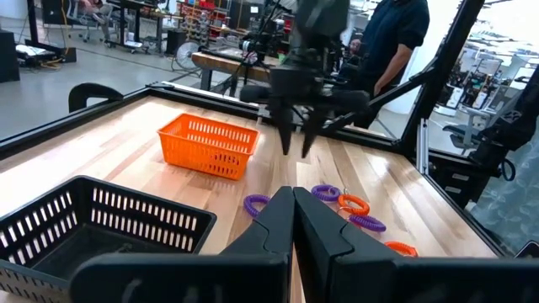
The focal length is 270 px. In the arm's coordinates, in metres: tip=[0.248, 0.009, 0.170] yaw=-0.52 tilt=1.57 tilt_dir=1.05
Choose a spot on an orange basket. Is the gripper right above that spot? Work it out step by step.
Orange basket: at (208, 146)
Spot straight below the gripper: below the picture
Offset right in the picture ≈ -0.091 m
Offset up in the picture ≈ 0.299 m
Picture right, in the arm's axes = (cos(yaw), sin(yaw)) = (cos(-0.52), sin(-0.52)) = (0.868, -0.497)
Picture up, in the arm's axes = (-sin(yaw), cos(yaw)) = (0.497, 0.868)
Move = offset right × picture right + offset up × picture up = -0.091 × (0.868, -0.497) + 0.299 × (0.497, 0.868) = (0.070, 0.305) m
Goal = tip + move = (0.248, 0.009) + (0.070, 0.305) = (0.318, 0.314) m
Distance to move = √(0.070² + 0.305²) = 0.313 m
Lined up (within 0.02 m)? 0.313 ≥ 0.02, so no
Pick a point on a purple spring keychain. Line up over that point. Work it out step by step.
Purple spring keychain: at (324, 192)
Spot straight below the gripper: below the picture
Offset right in the picture ≈ 0.116 m
Offset up in the picture ≈ 0.334 m
Picture right, in the arm's axes = (cos(yaw), sin(yaw)) = (cos(-0.52), sin(-0.52)) = (0.868, -0.497)
Picture up, in the arm's axes = (-sin(yaw), cos(yaw)) = (0.497, 0.868)
Move = offset right × picture right + offset up × picture up = 0.116 × (0.868, -0.497) + 0.334 × (0.497, 0.868) = (0.267, 0.232) m
Goal = tip + move = (0.248, 0.009) + (0.267, 0.232) = (0.515, 0.241) m
Distance to move = √(0.267² + 0.232²) = 0.354 m
Lined up already (within 0.02 m)? 0.354 ≥ 0.02, so no
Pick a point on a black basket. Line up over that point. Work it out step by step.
Black basket: at (94, 218)
Spot straight below the gripper: below the picture
Offset right in the picture ≈ -0.175 m
Offset up in the picture ≈ 0.153 m
Picture right, in the arm's axes = (cos(yaw), sin(yaw)) = (cos(-0.52), sin(-0.52)) = (0.868, -0.497)
Picture up, in the arm's axes = (-sin(yaw), cos(yaw)) = (0.497, 0.868)
Move = offset right × picture right + offset up × picture up = -0.175 × (0.868, -0.497) + 0.153 × (0.497, 0.868) = (-0.076, 0.220) m
Goal = tip + move = (0.248, 0.009) + (-0.076, 0.220) = (0.172, 0.229) m
Distance to move = √((-0.076)² + 0.220²) = 0.233 m
Lined up already (within 0.02 m)? 0.233 ≥ 0.02, so no
